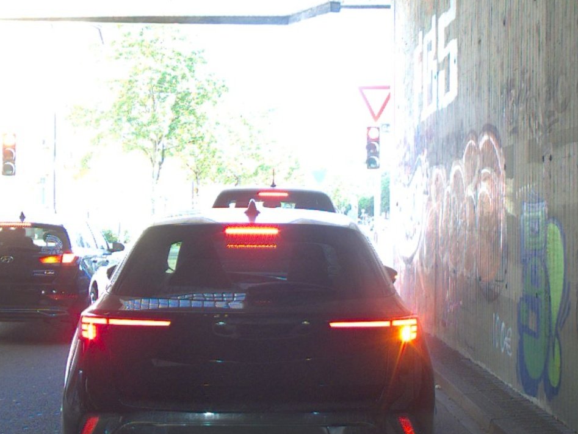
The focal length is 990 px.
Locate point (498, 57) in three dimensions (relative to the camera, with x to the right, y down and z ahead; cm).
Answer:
(193, -139, 904)

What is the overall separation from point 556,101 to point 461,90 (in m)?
3.47

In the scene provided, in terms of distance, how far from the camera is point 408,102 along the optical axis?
1435cm

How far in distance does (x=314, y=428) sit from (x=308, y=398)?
0.80 ft

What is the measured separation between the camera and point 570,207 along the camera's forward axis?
698 centimetres

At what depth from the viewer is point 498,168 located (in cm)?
907

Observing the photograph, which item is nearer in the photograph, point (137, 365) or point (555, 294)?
point (137, 365)

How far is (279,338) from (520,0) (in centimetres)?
497

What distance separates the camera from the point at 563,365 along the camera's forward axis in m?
7.08

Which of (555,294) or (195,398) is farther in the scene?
(555,294)

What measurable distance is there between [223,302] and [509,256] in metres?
4.79

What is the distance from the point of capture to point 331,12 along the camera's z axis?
54.3 feet

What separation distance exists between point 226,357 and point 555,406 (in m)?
3.84

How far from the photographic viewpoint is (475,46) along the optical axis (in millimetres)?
10011

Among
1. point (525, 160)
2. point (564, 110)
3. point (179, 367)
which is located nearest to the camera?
point (179, 367)

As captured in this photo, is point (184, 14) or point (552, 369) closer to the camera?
point (552, 369)

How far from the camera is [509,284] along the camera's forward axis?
862cm

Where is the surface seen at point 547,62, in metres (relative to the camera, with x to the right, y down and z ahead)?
(1.99, -1.13, 7.55)

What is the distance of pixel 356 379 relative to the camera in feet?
14.0

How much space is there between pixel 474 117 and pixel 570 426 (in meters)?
3.99

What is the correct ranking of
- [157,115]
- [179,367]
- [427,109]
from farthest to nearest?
1. [157,115]
2. [427,109]
3. [179,367]

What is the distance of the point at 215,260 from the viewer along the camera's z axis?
4.71 meters

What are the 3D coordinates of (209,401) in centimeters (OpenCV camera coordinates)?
(-34, 76, 425)
